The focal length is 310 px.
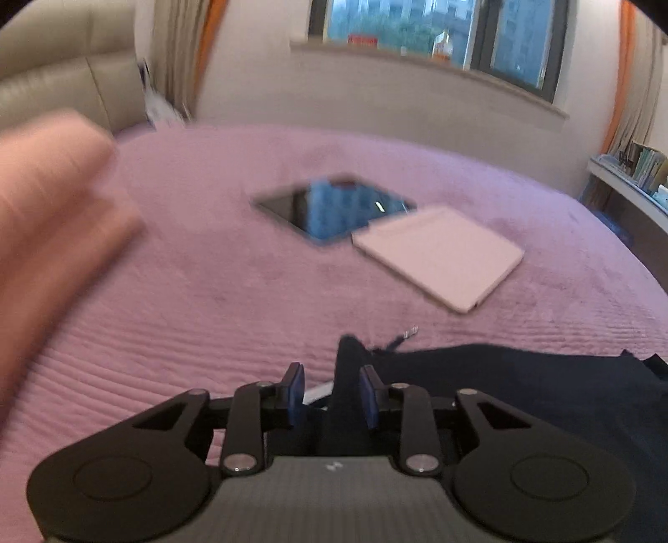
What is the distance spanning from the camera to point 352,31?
116.7 cm

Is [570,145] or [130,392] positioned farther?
[570,145]

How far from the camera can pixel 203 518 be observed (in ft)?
0.135

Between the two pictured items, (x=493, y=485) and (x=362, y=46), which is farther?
(x=362, y=46)

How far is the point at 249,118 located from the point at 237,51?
406 millimetres

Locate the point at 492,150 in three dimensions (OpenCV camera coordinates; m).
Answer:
(0.899, -0.820, 1.471)

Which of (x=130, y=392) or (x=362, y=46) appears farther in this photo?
(x=362, y=46)

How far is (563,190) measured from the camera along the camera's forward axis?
1539 millimetres

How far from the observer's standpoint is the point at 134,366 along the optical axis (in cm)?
17.8

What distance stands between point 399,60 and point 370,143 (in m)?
0.987

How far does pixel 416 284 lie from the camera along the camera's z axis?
270 millimetres

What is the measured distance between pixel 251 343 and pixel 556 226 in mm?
596

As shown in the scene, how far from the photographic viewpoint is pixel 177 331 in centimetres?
20.6

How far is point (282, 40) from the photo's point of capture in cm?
116.5

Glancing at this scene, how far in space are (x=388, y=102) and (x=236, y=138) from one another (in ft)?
3.517

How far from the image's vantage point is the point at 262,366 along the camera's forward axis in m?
0.194

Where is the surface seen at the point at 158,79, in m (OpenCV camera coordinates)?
(-0.931, -1.135, 1.143)
